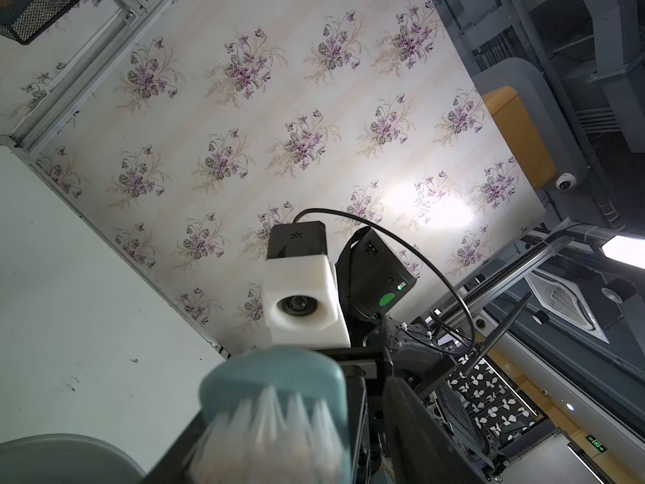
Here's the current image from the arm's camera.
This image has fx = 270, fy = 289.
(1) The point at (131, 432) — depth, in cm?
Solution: It's roughly 40.6 centimetres from the lens.
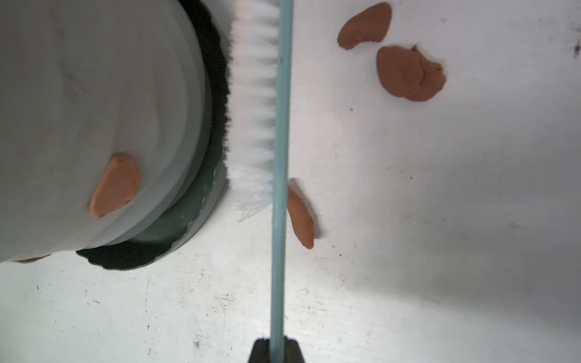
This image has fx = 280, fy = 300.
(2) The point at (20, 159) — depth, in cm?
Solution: It's roughly 10.2 centimetres from the lens.
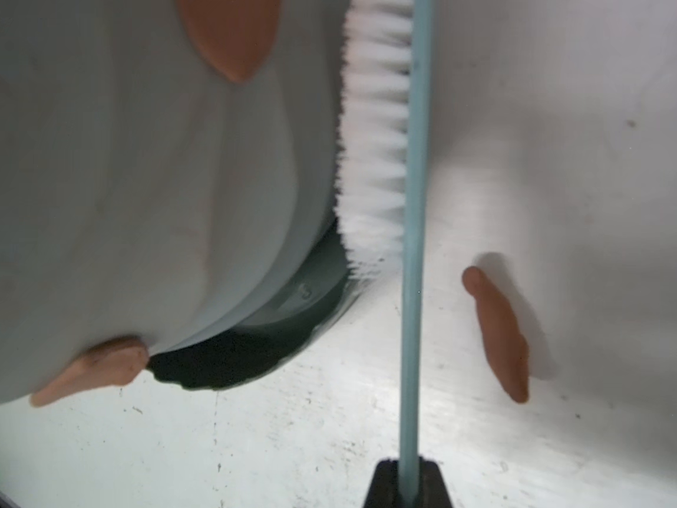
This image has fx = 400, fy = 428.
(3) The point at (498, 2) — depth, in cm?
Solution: It's roughly 12.3 centimetres from the lens.
